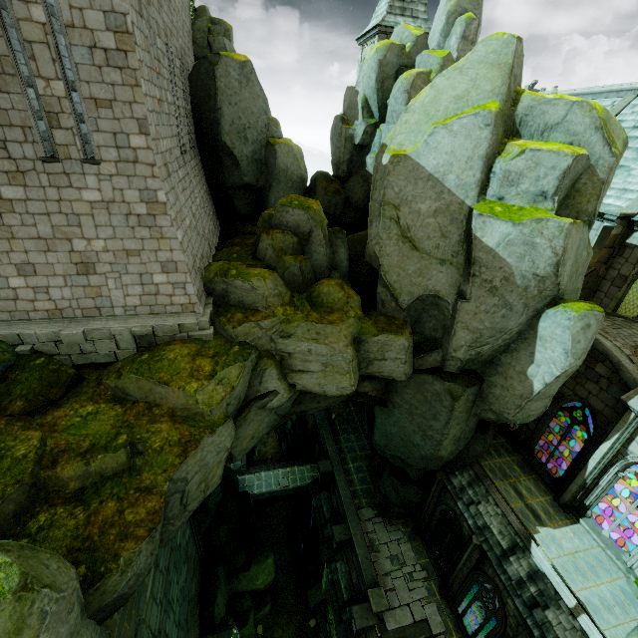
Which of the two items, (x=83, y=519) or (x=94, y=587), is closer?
(x=94, y=587)

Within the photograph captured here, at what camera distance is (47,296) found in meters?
9.76

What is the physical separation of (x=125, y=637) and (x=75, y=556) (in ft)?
12.3

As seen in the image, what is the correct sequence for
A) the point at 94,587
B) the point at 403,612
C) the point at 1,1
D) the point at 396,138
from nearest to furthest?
the point at 94,587, the point at 1,1, the point at 396,138, the point at 403,612

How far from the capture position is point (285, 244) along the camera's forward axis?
13852mm

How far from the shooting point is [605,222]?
14789mm

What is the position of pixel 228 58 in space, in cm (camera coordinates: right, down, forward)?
(-436, -1260, 1541)

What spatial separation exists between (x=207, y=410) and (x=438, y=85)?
13.3m

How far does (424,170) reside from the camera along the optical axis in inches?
441

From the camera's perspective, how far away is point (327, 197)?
2047cm

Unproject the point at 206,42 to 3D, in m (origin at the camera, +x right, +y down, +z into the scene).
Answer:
(-6.80, -16.77, 19.34)

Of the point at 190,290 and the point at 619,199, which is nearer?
the point at 190,290

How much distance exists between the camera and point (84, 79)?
314 inches

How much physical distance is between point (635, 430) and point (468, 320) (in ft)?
24.7

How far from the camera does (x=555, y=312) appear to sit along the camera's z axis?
34.3 ft

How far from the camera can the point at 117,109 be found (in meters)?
8.41

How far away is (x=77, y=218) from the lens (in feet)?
30.3

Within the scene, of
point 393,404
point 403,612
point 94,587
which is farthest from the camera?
point 403,612

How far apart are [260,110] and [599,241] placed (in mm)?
18385

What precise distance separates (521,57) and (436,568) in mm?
24302

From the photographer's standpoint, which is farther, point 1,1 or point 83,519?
point 1,1

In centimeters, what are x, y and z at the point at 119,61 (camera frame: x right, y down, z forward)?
(-499, -643, 796)

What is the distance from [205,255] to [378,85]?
13546 millimetres
